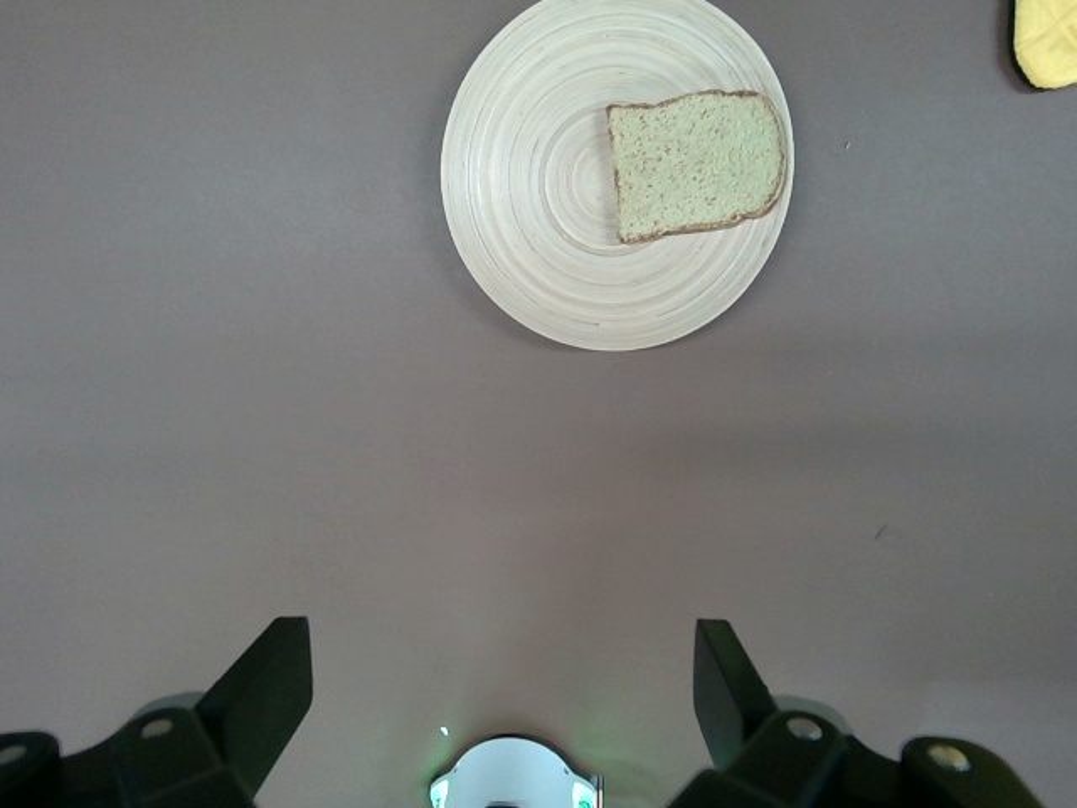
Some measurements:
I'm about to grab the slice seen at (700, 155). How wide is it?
That'd be about 14.0 cm.
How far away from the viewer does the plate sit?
58.4 cm or so.
